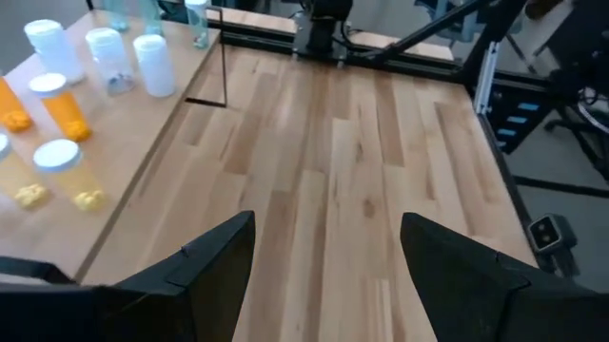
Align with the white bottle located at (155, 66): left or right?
Going by the photo, left.
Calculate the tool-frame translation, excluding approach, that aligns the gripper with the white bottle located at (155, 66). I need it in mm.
In gripper coordinates, pointing the fingers straight at the white bottle located at (155, 66) calls for a shift of 174 mm to the left and 52 mm up.
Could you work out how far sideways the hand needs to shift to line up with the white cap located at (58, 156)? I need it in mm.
Maybe 182 mm to the left.
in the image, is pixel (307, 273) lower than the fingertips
Yes.
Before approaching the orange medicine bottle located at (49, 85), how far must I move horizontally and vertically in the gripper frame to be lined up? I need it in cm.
The gripper should go 23 cm to the left and 4 cm up.
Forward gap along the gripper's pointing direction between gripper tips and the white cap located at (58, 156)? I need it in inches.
About 4 in.
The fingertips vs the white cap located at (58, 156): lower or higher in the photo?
In the photo, the fingertips appear lower than the white cap located at (58, 156).
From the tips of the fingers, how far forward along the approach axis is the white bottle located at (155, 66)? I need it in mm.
254 mm ahead.
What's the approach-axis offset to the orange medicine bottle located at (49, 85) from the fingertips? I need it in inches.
7 in more.
